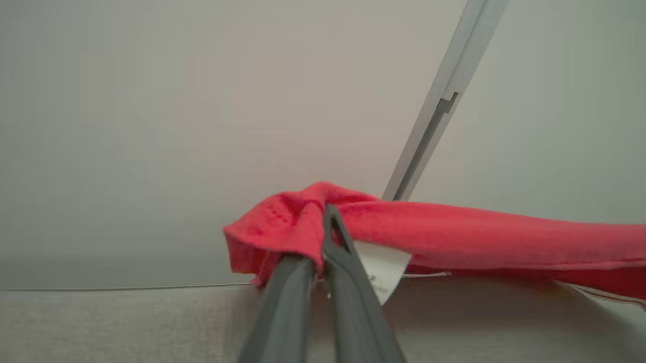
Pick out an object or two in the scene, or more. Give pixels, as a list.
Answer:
- garment [466, 237]

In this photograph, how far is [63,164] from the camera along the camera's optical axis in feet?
0.907

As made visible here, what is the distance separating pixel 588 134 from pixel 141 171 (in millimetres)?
737

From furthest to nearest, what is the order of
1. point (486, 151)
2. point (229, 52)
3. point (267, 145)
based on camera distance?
point (486, 151) → point (267, 145) → point (229, 52)

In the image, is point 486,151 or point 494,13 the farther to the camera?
point 486,151

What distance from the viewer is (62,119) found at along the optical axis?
0.254 metres

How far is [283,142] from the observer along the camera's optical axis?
13.13 inches

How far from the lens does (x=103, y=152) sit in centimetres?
27.8

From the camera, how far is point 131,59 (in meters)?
0.242

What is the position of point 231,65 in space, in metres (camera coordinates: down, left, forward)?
(-0.119, 0.094, 0.271)

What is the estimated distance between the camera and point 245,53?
26.8cm

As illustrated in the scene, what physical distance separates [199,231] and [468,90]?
42.9 centimetres

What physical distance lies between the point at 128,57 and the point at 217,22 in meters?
0.088

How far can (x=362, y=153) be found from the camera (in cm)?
38.1

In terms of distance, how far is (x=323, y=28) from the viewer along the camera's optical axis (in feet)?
0.912

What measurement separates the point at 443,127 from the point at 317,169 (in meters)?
0.208

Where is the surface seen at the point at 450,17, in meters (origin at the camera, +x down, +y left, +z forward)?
(-0.197, -0.154, 0.314)

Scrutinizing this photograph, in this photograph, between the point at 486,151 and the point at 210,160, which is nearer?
the point at 210,160
